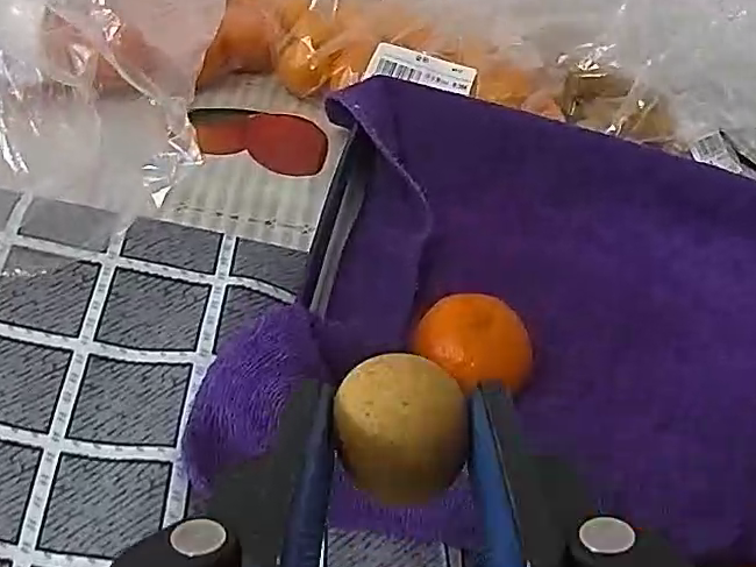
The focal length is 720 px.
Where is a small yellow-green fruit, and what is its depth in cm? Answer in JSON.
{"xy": [399, 410], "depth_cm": 10.5}
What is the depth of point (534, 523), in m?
0.08
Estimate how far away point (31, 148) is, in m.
0.27
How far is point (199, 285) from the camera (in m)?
0.25
